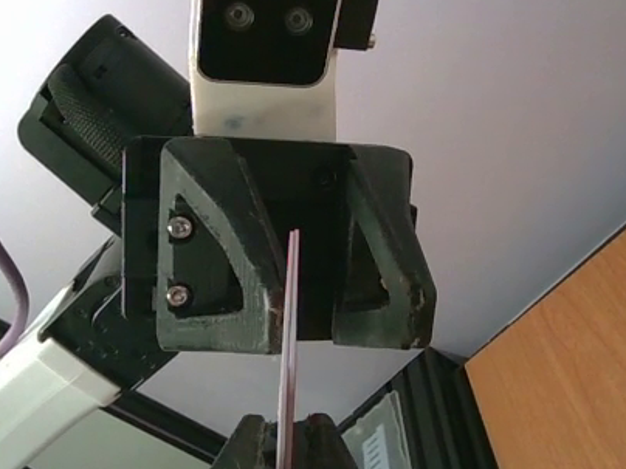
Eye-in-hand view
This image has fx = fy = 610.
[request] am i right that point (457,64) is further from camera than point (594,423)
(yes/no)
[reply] Yes
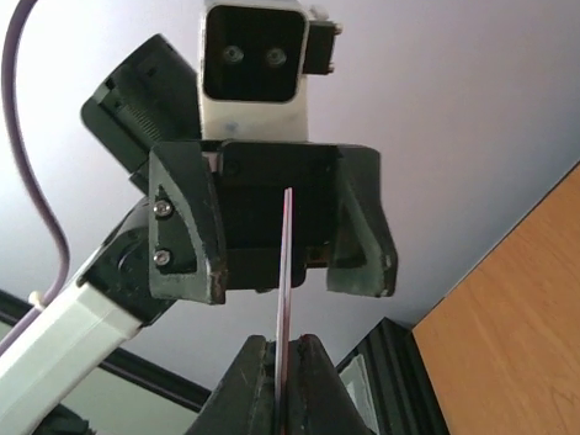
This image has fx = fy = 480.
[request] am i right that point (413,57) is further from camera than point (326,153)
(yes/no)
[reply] Yes
